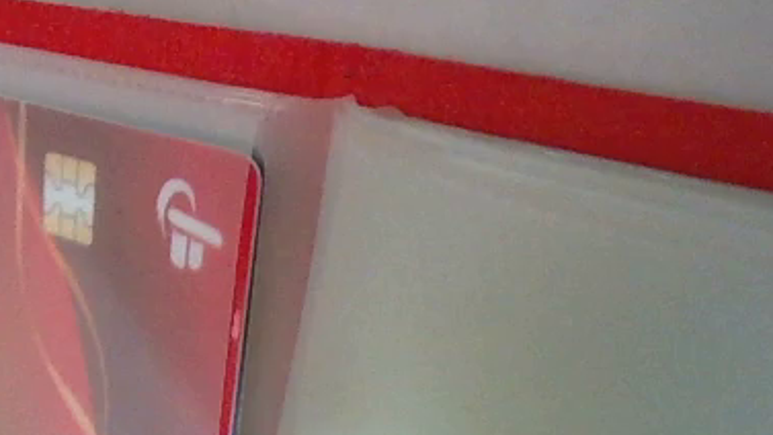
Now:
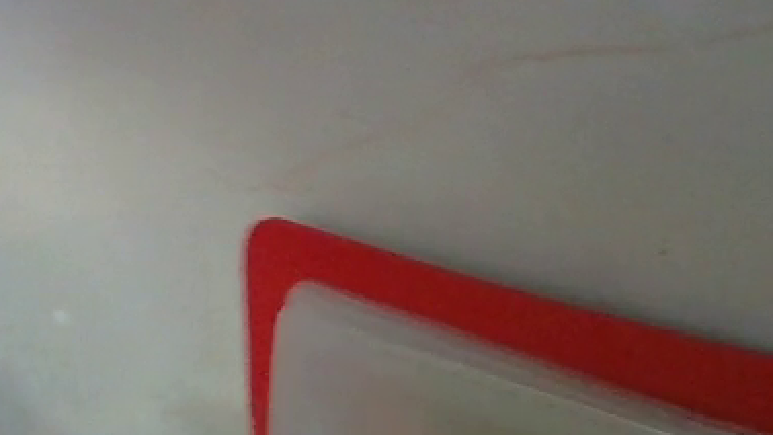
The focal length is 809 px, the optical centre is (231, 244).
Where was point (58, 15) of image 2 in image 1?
out of view
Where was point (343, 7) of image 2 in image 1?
out of view
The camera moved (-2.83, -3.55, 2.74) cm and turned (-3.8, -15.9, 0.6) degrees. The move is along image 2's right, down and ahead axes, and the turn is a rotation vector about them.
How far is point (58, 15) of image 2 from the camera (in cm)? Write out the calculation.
Same point in image 1: out of view, so can't triangulate
Depth ≈ 15.2 cm
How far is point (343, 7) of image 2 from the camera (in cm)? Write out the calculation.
Same point in image 1: out of view, so can't triangulate
Depth ≈ 10.0 cm
